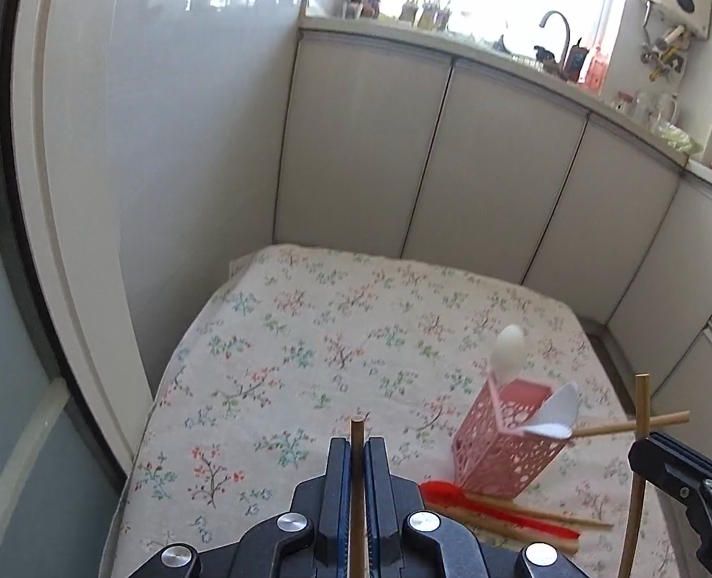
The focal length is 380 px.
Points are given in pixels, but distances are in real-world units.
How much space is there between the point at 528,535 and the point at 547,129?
987 mm

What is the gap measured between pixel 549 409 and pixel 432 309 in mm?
284

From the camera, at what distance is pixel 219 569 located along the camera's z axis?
58 millimetres

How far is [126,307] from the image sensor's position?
0.842 ft

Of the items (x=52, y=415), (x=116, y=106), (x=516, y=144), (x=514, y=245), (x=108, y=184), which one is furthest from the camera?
(x=514, y=245)

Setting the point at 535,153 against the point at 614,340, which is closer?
the point at 535,153

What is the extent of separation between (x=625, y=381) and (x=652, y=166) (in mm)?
725

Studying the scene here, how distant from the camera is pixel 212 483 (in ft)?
0.905

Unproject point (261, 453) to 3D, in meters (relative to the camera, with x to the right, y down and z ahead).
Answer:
(-0.088, 0.148, 0.311)

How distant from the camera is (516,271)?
1128mm

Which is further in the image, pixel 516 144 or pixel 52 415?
pixel 516 144

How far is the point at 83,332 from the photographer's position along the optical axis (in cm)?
19.7

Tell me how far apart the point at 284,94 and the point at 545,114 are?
69.7 centimetres

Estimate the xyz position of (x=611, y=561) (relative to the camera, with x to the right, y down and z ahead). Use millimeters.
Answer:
(277, 274, 250)

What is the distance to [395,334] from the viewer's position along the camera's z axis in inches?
19.76

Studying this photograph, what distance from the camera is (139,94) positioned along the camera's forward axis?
14.03 inches

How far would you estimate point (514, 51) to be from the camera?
3.628ft

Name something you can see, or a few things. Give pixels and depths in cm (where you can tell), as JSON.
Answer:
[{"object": "red spoon", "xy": [479, 504], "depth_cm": 29.5}, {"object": "cream tablecloth", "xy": [327, 351], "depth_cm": 45.0}, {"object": "thin wooden chopstick", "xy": [358, 564]}]
